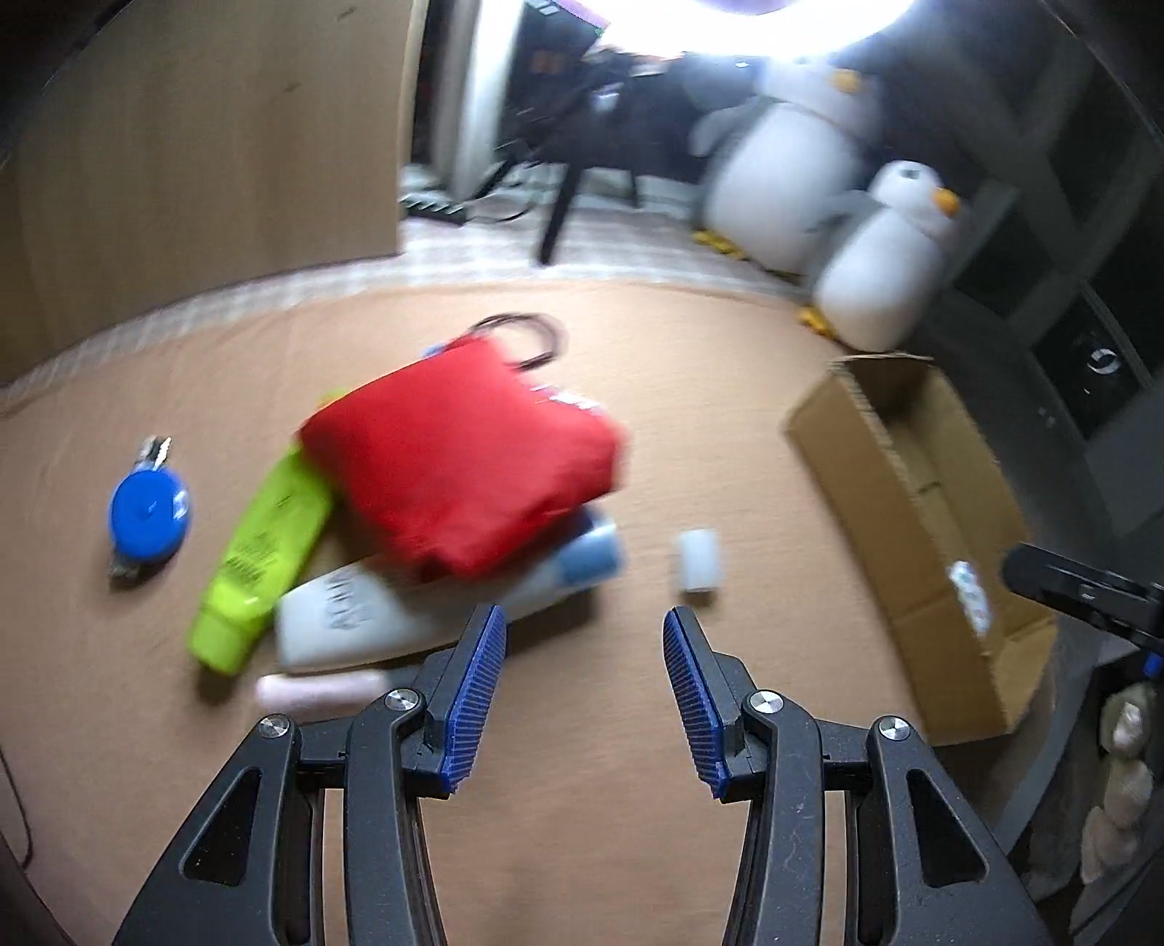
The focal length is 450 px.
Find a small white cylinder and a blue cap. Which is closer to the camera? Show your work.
Small white cylinder: pixel (700, 558), depth ≈ 20.8 cm
Blue cap: pixel (591, 554), depth ≈ 17.5 cm
Comparison: 17.5 < 20.8
Closer: blue cap
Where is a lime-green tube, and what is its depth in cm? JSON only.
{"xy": [259, 560], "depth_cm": 15.2}
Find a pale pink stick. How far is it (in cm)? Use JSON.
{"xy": [319, 688], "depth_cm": 13.4}
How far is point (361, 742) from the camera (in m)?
0.064
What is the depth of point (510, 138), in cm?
28.7
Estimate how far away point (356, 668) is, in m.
0.145
